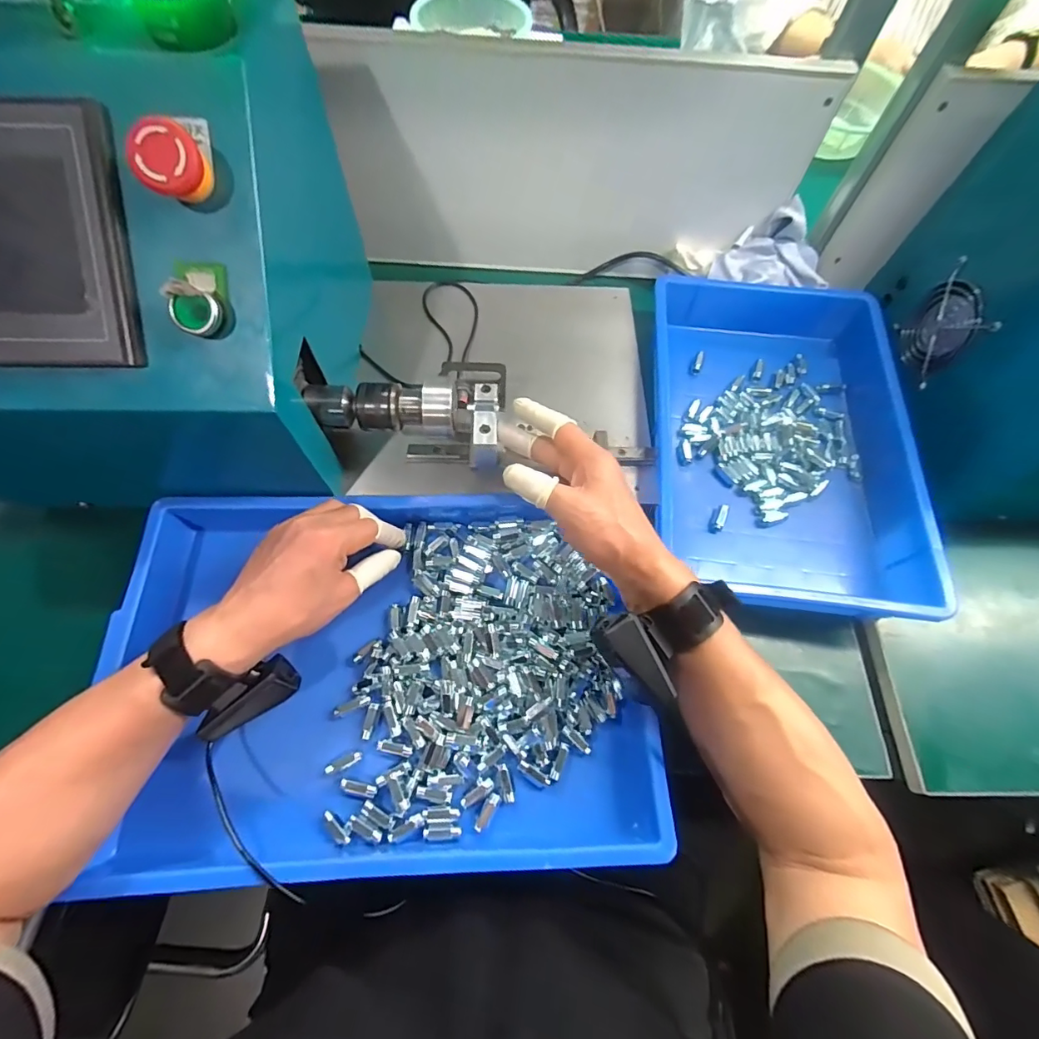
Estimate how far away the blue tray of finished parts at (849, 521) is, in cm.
50.1
